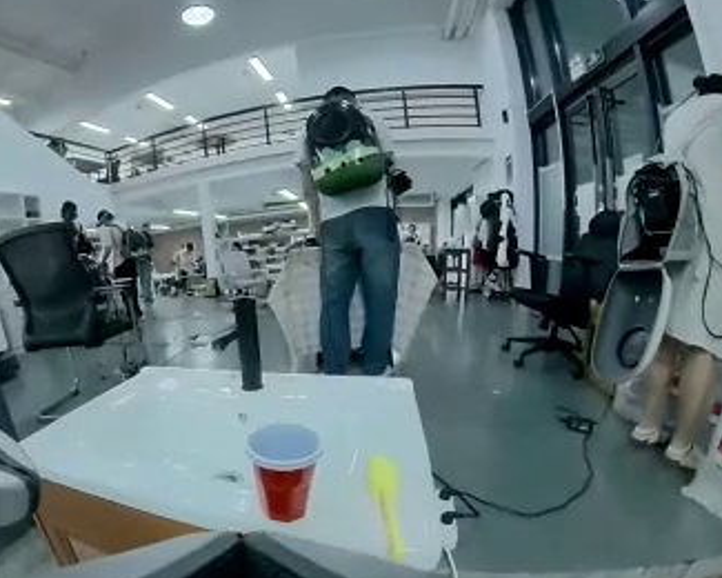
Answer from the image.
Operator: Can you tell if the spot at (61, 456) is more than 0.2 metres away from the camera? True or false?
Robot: true
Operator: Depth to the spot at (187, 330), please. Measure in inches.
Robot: 125.8 inches
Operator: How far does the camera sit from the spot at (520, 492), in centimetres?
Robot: 101.8 centimetres
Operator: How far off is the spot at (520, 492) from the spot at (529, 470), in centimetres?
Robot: 15.8 centimetres
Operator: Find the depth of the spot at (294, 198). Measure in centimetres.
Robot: 601.1 centimetres
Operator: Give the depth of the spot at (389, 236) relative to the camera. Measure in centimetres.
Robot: 167.7 centimetres
